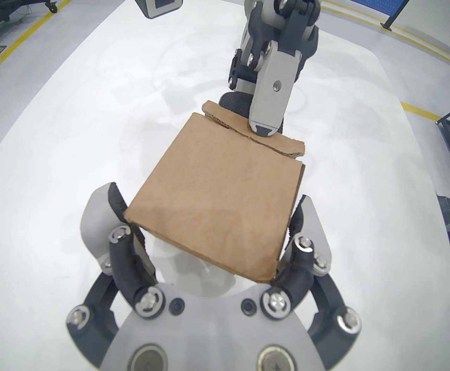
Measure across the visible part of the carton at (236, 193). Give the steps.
Real span ~ 8.3 cm
Edge pixels: (160, 159), (290, 218)
Span in the image = sqrt((290 - 160)**2 + (218 - 159)**2) = 143 px
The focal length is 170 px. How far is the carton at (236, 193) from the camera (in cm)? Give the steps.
Depth = focal length * real span / span in the image = 170 * 8.3 / 143 = 9.9 cm
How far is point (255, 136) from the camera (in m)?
0.11
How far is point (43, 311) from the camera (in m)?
0.12
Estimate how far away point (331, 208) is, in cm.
19.3
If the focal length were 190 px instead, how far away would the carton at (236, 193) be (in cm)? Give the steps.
Depth = focal length * real span / span in the image = 190 * 8.3 / 143 = 11.0 cm
